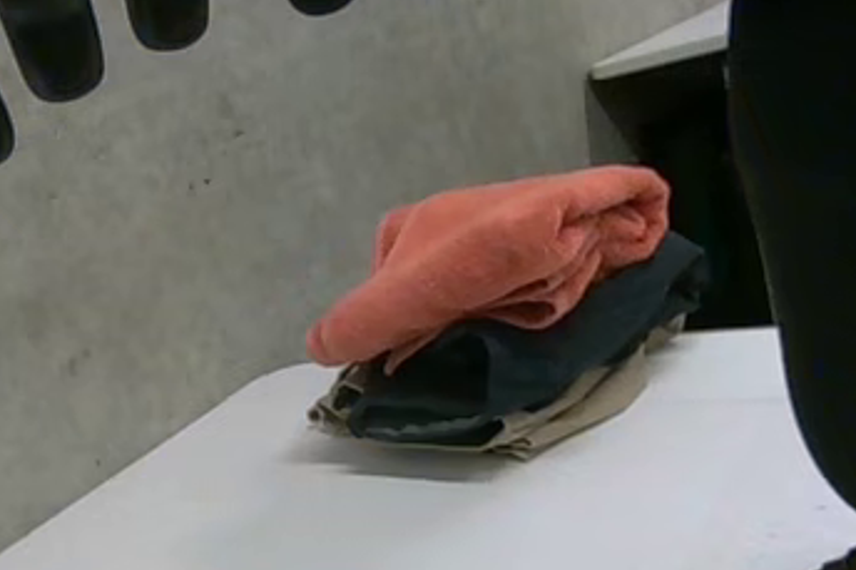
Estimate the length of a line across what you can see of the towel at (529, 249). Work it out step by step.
True size ≈ 22.9 cm
Opposite edges: (337, 303), (666, 212)
Size in the image = √((666 - 337)² + (303 - 212)²) = 341 px
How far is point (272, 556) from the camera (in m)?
0.63
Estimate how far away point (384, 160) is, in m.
1.24
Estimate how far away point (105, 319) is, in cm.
88.6
